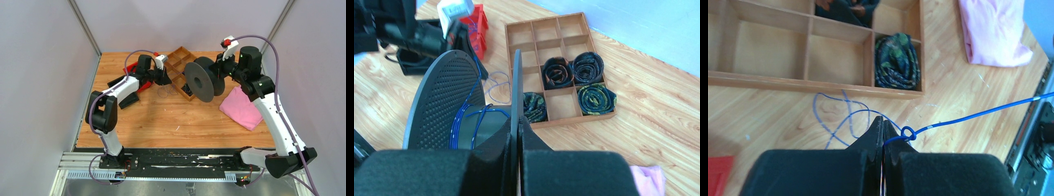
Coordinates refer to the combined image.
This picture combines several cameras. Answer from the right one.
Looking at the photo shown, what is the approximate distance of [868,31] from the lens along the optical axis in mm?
254

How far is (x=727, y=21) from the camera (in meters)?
0.191

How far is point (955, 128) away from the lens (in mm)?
358

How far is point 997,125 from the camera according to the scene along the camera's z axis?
16.26 inches

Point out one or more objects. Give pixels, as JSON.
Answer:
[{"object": "thin blue cable", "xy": [973, 116]}]

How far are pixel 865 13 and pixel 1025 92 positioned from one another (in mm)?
492

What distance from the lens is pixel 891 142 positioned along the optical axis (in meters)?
0.092

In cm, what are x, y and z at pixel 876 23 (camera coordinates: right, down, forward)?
(-1.4, -13.3, 30.8)

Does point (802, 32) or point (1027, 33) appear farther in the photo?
point (1027, 33)

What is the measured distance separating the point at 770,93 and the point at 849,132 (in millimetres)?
121

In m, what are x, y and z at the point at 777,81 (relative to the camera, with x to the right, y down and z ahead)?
(-0.119, -0.020, 0.195)

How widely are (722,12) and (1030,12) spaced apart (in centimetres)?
74.0

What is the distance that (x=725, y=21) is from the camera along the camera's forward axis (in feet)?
0.620

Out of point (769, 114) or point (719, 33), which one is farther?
point (769, 114)

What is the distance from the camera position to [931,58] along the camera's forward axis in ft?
1.163

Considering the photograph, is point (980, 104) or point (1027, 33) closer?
point (980, 104)

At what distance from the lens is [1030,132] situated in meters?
0.460

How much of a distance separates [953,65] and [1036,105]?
0.320 m
